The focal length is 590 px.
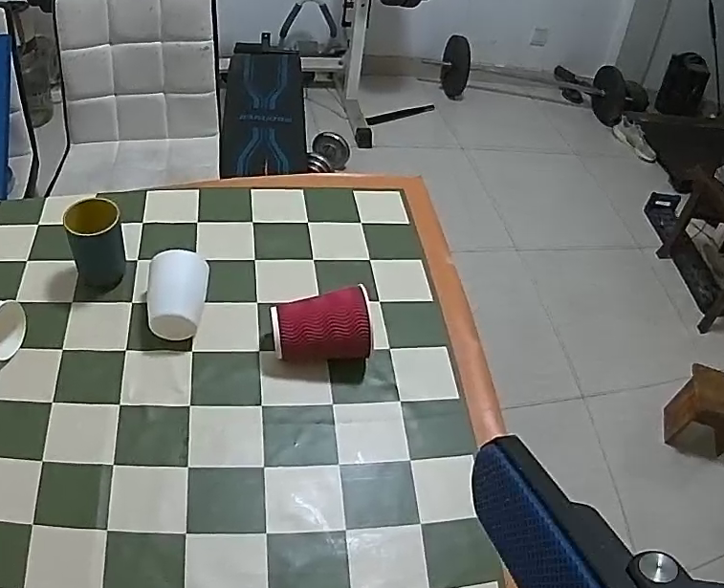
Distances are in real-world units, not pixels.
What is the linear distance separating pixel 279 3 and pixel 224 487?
2.259 metres

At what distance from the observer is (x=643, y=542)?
1355mm

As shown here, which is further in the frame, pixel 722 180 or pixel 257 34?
pixel 257 34

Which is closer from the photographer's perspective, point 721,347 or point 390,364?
point 390,364

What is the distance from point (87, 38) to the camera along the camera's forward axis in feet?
3.923

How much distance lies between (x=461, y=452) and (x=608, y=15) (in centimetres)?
291.1

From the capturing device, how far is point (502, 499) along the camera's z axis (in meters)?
0.105

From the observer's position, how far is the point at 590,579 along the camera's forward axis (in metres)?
0.078

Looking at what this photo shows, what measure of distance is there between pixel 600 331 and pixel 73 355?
5.392 ft

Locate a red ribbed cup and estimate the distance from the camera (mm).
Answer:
(321, 324), 645 mm

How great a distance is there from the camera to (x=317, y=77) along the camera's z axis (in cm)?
249.0

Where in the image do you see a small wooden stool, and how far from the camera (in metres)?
[715,404], 1.451 metres

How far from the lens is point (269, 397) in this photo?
0.645 metres

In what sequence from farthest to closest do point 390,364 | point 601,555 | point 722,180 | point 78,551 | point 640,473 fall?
point 722,180 > point 640,473 > point 390,364 > point 78,551 > point 601,555

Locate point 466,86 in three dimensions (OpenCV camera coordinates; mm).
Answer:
(524, -959, 2644)

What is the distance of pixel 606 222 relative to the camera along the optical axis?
2.225 metres

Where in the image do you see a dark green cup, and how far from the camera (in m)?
[94, 241], 0.633 m

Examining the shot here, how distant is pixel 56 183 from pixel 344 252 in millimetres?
839

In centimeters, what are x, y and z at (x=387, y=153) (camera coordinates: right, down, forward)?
(11.2, -54.5, 227.1)

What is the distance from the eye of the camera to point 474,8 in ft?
8.362

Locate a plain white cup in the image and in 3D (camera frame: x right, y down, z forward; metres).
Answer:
[177,295], at (-0.207, 0.003, 0.639)

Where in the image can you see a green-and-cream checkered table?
[135, 482]
